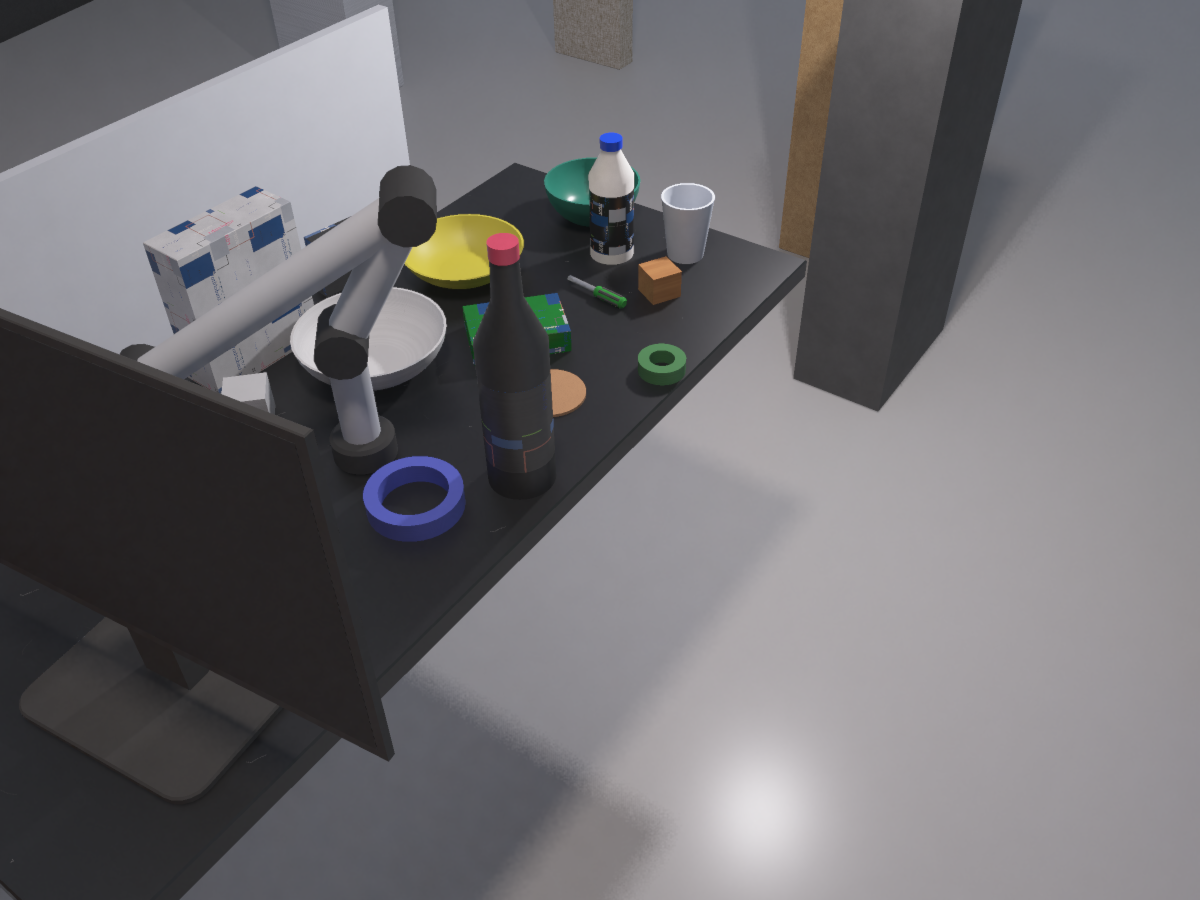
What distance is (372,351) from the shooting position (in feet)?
4.558

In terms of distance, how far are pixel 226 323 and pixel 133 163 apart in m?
0.554

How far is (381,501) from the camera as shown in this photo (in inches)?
46.82

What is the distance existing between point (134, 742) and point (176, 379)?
1.467ft

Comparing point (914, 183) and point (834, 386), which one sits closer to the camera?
point (914, 183)

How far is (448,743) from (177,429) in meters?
1.279

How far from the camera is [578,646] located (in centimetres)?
201.3

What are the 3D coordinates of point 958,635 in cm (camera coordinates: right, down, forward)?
(66.1, 34.2, 201.9)

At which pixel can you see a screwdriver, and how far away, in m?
(601, 293), 1.462 m

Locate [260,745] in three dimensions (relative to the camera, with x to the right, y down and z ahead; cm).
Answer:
(-30.0, 26.1, 96.9)

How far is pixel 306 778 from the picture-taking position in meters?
1.818

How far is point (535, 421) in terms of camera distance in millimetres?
1127

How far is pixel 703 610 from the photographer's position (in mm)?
2071

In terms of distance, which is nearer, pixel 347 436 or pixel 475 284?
pixel 347 436

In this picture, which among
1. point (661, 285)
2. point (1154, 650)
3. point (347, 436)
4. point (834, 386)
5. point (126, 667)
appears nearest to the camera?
point (126, 667)

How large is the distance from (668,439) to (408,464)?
128.4cm

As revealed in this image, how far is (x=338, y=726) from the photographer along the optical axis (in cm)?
85.7

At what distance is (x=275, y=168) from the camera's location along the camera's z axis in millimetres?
1690
